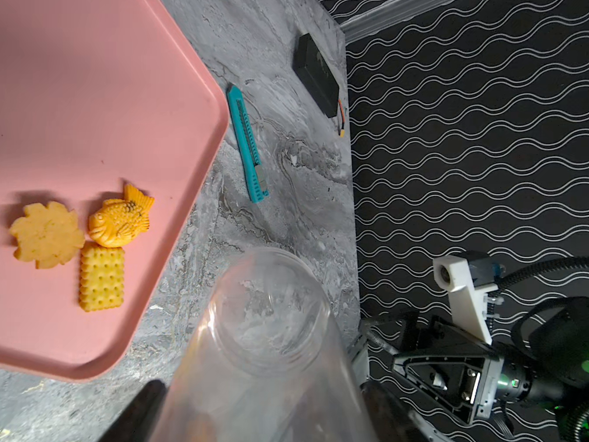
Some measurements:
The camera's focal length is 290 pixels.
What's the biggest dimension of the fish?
0.056 meters

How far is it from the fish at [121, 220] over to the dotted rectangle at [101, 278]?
0.046 meters

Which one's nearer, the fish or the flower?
the flower

